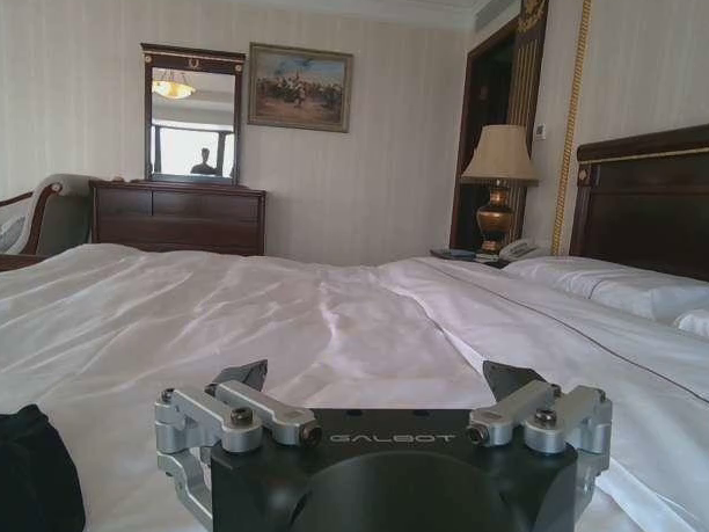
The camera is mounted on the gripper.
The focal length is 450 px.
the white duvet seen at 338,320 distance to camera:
0.93 meters.
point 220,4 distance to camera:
3.26 meters.
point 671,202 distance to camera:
1.59 meters.
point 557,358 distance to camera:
0.66 meters.
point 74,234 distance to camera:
3.00 meters.
